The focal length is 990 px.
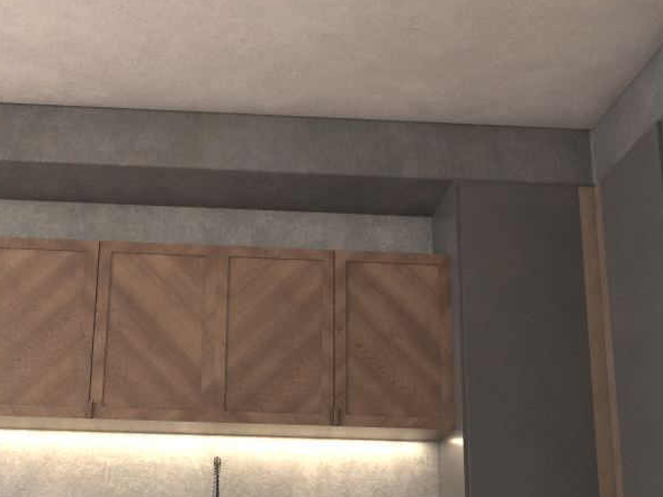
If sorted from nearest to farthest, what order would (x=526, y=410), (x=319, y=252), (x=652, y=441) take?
1. (x=652, y=441)
2. (x=526, y=410)
3. (x=319, y=252)

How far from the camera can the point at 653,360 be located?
420 cm

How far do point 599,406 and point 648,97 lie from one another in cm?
138

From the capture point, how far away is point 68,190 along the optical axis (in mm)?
5000

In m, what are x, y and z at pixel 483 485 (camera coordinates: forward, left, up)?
(4.40, -0.67, -1.05)

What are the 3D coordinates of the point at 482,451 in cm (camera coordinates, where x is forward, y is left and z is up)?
(445, -67, -91)

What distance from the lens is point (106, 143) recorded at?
4748 mm

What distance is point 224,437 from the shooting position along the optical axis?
4.82 meters

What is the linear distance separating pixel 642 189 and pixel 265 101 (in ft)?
5.73

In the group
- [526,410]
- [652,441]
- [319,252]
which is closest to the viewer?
[652,441]

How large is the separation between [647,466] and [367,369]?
1.29 m

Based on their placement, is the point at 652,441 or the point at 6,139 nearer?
the point at 652,441

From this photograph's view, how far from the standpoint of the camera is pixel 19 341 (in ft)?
14.8

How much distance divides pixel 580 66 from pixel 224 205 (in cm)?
186

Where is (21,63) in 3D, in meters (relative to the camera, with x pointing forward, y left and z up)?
(4.42, 1.38, 0.82)

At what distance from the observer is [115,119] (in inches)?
189

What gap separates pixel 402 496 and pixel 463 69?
2040 millimetres

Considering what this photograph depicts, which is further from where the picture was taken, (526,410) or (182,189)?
(182,189)

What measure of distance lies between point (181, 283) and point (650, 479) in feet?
7.36

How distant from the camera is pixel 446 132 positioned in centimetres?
500

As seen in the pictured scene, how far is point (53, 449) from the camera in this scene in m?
4.69

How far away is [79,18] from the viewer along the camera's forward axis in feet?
13.5
